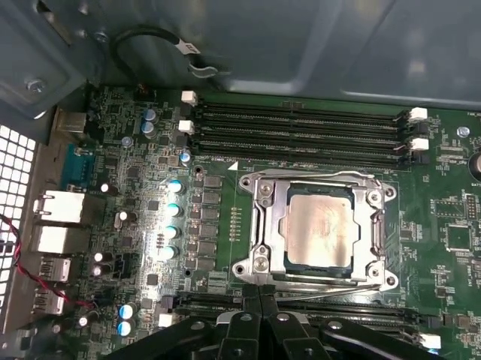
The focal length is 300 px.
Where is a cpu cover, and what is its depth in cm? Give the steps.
Position in the image: (264, 226)
Edges: (251, 230), (384, 234)
Apparent size = sqrt((384 - 251)**2 + (234 - 230)**2) = 133 px
Physical size ~ 8.3 cm
Depth = focal length * physical size / apparent size = 300 * 8.3 / 133 = 18.7 cm
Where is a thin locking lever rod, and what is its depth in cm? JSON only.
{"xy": [331, 293], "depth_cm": 18.1}
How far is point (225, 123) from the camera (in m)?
0.199
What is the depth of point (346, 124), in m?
0.203
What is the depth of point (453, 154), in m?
0.200
